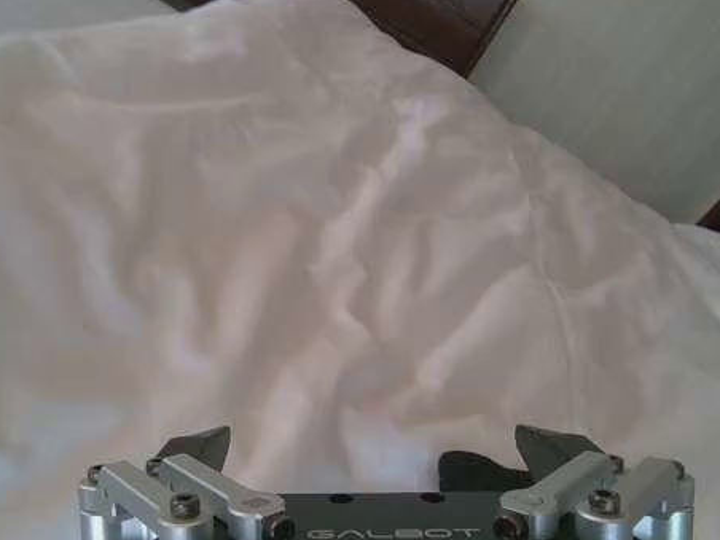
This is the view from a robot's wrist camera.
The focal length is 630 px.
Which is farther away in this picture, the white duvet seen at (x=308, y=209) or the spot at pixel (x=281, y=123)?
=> the spot at pixel (x=281, y=123)
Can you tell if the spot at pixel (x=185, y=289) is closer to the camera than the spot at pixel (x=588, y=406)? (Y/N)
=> Y
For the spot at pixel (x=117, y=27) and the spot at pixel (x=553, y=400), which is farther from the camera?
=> the spot at pixel (x=117, y=27)
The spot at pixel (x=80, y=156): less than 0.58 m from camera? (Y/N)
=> Y
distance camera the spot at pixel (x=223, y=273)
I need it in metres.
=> 0.349 m
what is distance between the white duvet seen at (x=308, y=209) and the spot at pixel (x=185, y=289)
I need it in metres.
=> 0.173 m
